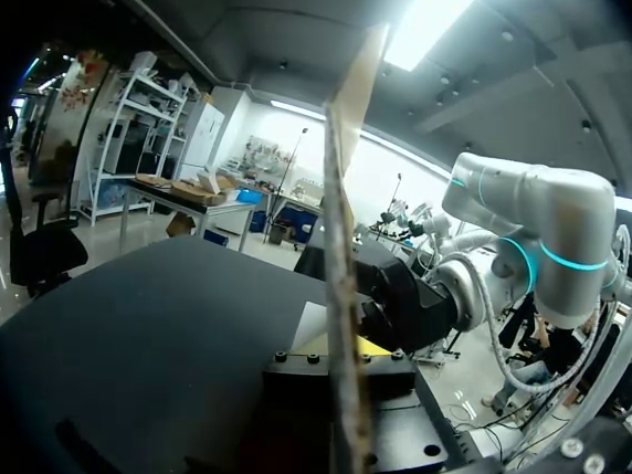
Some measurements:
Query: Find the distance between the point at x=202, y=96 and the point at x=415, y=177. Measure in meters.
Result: 4.429 meters.
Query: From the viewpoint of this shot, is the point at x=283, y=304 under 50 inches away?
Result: Yes.
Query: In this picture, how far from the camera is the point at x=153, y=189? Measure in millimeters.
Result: 1179 millimeters.
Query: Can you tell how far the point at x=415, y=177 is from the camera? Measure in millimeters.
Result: 4610 millimeters.
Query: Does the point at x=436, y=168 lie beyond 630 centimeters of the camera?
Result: No.
